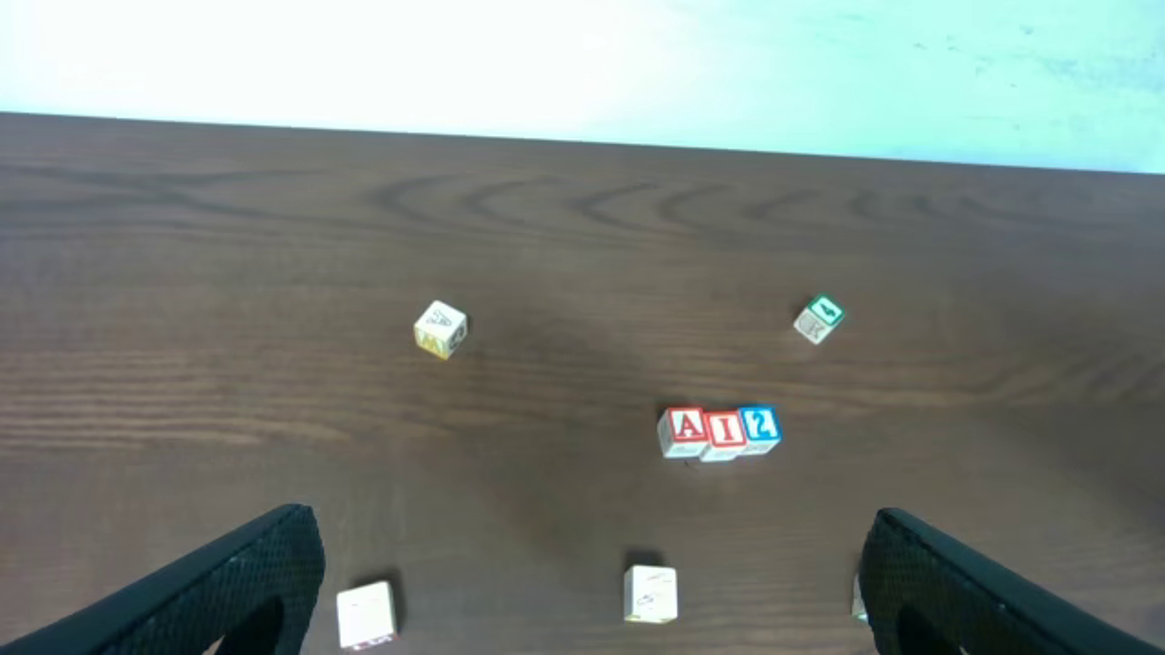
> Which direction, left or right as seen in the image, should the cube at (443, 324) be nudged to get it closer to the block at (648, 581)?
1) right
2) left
1
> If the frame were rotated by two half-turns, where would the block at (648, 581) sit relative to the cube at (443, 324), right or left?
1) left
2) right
2
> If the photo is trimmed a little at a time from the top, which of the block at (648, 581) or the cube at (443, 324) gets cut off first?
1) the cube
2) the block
1
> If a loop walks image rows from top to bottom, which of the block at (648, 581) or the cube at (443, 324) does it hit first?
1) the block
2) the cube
2
